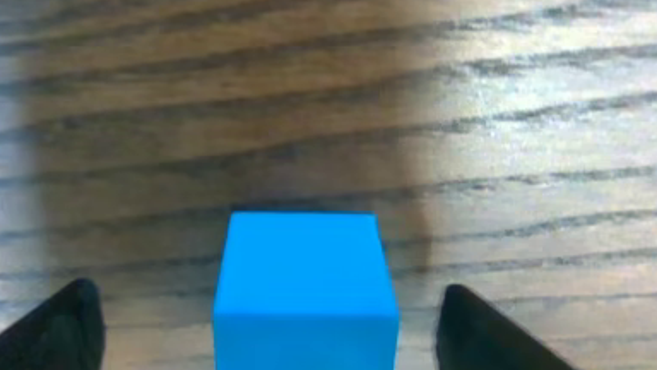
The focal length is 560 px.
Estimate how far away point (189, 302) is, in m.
0.106
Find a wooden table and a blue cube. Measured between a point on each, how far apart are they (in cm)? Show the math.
Wooden table: pixel (235, 33), depth ≈ 8.6 cm
Blue cube: pixel (300, 324), depth ≈ 7.4 cm
Offset across the image ≈ 4.2 cm
Depth offset = 8.6 - 7.4 = 1.2 cm
Straight-line distance = sqrt(offset across the image^2 + depth offset^2) = sqrt(4.2^2 + 1.2^2) = 4.4 cm
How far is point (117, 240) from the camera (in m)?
0.101
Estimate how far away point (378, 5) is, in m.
0.083
